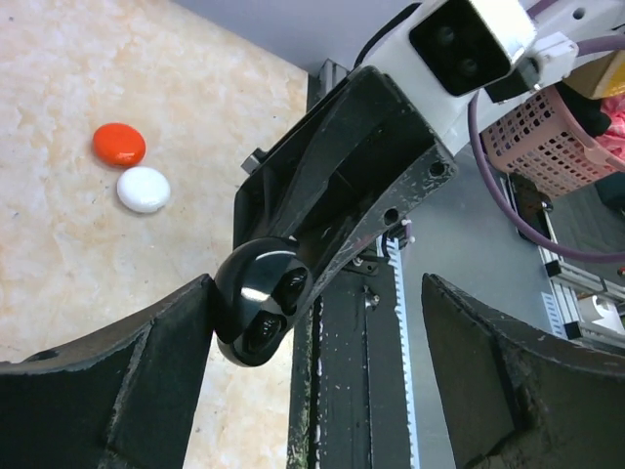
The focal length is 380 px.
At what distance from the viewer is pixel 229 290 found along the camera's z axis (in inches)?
5.02

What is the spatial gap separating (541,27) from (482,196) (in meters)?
0.507

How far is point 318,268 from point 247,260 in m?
0.051

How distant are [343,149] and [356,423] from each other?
1.057ft

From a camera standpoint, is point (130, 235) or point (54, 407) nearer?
point (54, 407)

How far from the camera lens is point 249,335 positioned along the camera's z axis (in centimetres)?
13.7

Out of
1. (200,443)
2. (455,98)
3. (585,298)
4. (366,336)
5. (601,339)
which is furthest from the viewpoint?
(585,298)

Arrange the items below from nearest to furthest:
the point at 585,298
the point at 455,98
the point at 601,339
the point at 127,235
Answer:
the point at 455,98, the point at 127,235, the point at 601,339, the point at 585,298

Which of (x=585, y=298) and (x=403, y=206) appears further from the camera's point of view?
(x=585, y=298)

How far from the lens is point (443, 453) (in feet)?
1.424

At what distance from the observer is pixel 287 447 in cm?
35.4

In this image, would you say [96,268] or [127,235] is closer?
[96,268]

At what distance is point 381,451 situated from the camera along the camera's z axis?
39.2 centimetres

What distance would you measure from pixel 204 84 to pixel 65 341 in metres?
0.354

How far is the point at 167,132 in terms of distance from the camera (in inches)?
17.32

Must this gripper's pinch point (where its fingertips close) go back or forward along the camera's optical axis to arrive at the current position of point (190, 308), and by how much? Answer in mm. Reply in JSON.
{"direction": "back", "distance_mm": 31}

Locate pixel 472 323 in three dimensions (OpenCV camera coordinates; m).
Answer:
(0.040, 0.023, 0.097)

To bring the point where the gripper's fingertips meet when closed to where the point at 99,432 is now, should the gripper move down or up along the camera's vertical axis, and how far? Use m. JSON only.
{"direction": "down", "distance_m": 0.018}

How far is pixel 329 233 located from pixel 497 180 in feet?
2.309

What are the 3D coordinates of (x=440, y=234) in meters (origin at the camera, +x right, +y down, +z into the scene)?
(0.200, 0.000, 0.618)

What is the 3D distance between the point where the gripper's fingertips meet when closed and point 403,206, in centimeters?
6.7

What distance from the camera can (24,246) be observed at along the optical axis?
31.4 centimetres

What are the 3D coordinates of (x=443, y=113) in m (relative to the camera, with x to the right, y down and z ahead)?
(0.065, -0.063, 0.196)

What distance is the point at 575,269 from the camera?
72.4 cm

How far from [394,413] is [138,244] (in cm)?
32.4

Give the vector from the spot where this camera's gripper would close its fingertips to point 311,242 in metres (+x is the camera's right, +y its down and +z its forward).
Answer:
(-0.004, -0.015, 0.057)

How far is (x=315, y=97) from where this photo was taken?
2.067 ft
